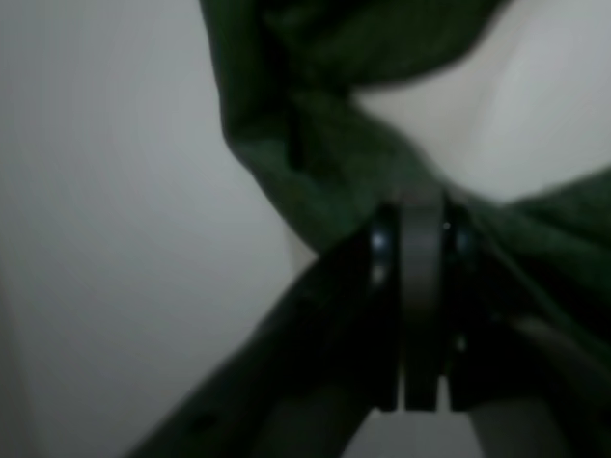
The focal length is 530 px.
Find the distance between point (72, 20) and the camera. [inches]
The depth is 9.6 in.

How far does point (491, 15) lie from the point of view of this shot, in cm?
12.9 cm.

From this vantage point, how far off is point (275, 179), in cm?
It's roughly 17.3 cm from the lens.

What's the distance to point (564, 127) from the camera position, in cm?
Looks like 12.5 cm.

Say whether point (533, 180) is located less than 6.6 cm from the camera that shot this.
nope

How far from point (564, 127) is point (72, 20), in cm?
Looks like 20.6 cm.

